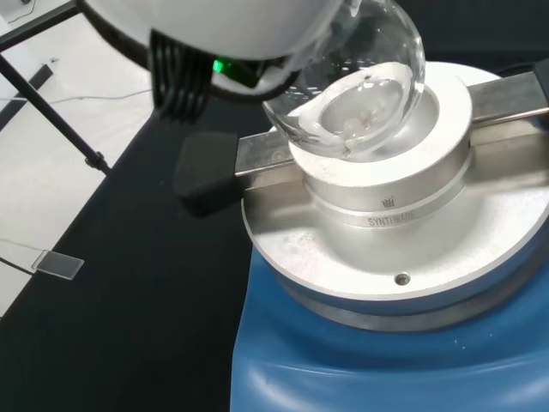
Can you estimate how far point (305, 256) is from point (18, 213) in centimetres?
Approximately 202.8 cm
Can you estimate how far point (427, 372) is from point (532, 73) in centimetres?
Approximately 13.1 cm
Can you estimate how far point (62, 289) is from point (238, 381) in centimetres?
Approximately 21.8 cm
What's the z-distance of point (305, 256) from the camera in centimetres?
Approximately 22.6 cm
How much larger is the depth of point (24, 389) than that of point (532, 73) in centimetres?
Approximately 12.6 cm
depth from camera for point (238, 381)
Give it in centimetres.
Approximately 23.3 cm
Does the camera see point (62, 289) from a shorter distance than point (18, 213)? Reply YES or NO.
YES
